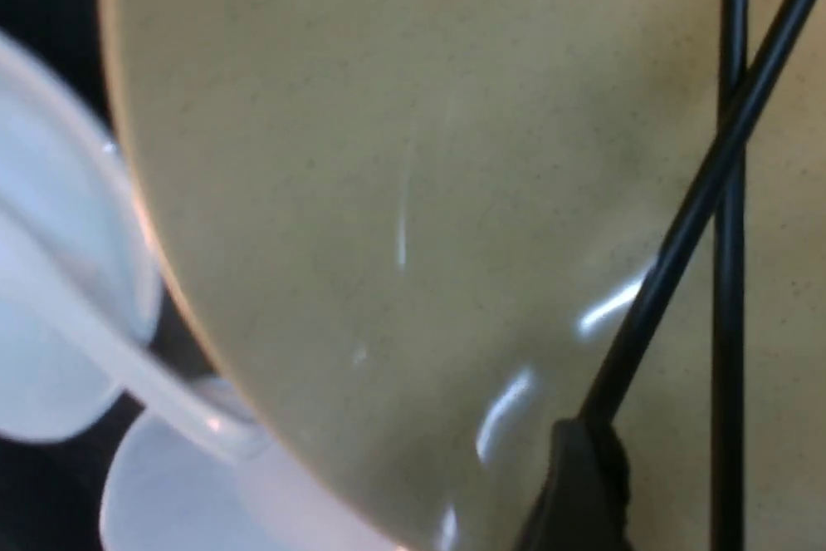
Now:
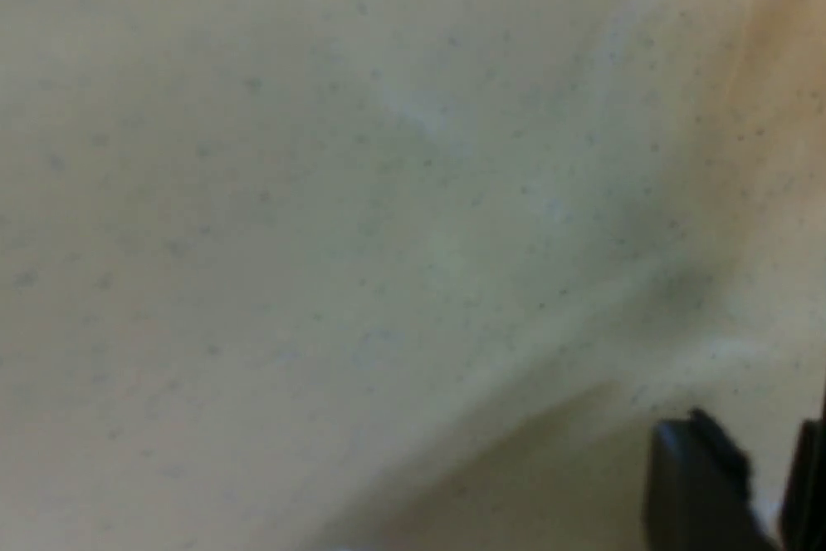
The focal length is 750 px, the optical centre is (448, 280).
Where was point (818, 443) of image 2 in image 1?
on the gripper
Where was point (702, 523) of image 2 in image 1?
on the gripper
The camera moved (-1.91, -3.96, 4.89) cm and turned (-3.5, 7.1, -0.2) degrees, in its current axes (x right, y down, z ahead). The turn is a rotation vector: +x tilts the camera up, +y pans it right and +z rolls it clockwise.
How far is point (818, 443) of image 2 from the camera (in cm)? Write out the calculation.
Match in image 1: it moves with the camera, so can't triangulate
Depth by eye ≈ 10.9 cm
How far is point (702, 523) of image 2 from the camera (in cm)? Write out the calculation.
Match in image 1: it moves with the camera, so can't triangulate
Depth by eye ≈ 9.6 cm
